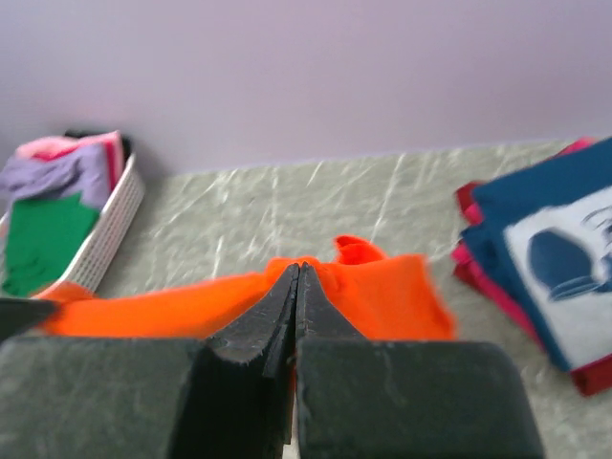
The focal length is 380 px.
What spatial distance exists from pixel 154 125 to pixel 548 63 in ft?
2.154

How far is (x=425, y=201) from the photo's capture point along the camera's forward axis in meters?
0.601

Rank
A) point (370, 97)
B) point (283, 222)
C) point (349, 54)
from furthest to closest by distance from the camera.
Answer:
point (283, 222)
point (370, 97)
point (349, 54)

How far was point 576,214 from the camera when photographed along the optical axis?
0.399 meters

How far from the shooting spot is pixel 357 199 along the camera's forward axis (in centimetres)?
63.6

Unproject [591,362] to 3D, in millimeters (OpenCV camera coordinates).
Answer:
(274, 133, 367)

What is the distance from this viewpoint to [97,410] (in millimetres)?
30

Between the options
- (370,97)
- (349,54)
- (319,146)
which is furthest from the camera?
(319,146)

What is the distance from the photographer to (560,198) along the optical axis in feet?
1.350

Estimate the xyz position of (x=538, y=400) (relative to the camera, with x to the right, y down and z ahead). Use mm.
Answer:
(247, 189, 408)

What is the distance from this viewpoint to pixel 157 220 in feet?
2.384

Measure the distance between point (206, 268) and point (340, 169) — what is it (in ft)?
0.961

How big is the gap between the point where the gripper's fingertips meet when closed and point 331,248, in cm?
44.3

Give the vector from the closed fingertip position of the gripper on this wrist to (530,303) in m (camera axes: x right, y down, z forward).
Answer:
(0.235, 0.062, 0.246)

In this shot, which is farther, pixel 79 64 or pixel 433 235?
pixel 79 64

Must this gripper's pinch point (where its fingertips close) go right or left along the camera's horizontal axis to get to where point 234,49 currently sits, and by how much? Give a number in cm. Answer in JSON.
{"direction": "left", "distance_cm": 11.4}

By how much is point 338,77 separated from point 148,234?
0.447m

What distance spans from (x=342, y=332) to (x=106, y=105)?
29.75 inches

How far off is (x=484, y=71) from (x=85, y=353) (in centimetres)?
62.1

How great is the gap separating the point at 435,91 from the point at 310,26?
0.697ft

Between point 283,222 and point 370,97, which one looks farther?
point 283,222

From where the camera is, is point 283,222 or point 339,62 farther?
point 283,222

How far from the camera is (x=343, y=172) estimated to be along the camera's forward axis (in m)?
0.681

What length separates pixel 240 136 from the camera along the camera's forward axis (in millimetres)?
699

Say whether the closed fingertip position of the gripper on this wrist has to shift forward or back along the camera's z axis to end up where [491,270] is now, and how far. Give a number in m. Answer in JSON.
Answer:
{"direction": "forward", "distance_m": 0.298}

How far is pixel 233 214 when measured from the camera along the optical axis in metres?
0.686

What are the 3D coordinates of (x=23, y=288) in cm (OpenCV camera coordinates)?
(-51.9, 10.9, 66.5)
